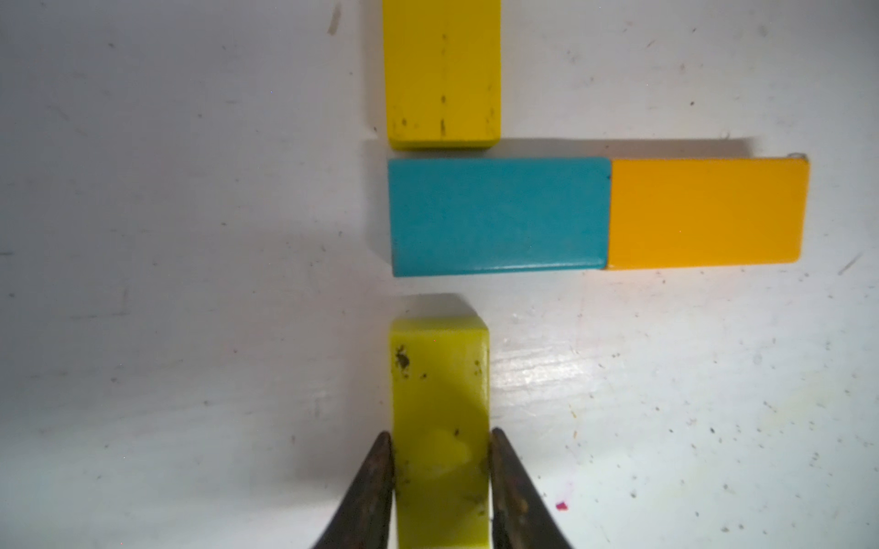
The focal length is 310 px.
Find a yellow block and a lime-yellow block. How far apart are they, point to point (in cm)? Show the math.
Yellow block: pixel (441, 71), depth ≈ 7.7 cm
Lime-yellow block: pixel (439, 370), depth ≈ 8.3 cm
Offset across the image ≈ 7.2 cm
Depth offset = 8.3 − 7.7 = 0.6 cm
Straight-line distance = √(offset across the image² + depth offset²) = √(7.2² + 0.6²) = 7.2 cm
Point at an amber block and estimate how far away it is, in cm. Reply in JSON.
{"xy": [705, 213], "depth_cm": 8.6}
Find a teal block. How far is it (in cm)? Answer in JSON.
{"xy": [497, 215], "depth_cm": 8.2}
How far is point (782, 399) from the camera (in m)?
0.109
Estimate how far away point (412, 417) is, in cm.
8.4
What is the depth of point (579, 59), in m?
0.091
